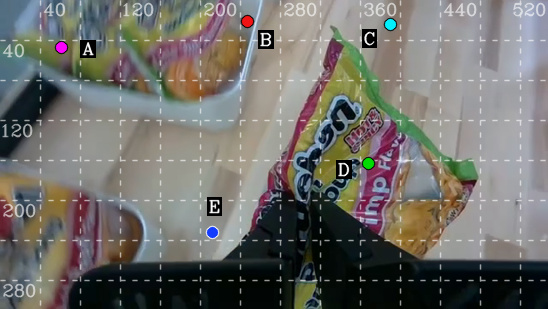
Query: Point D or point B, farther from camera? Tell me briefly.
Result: Point B, by depth.
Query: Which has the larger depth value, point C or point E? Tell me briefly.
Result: The farther one is point C.
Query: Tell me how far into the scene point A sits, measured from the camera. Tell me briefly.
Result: Its depth is about 23cm.
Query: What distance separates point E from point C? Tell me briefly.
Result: Roughly 36cm.
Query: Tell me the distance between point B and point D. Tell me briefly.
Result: It's about 24cm.
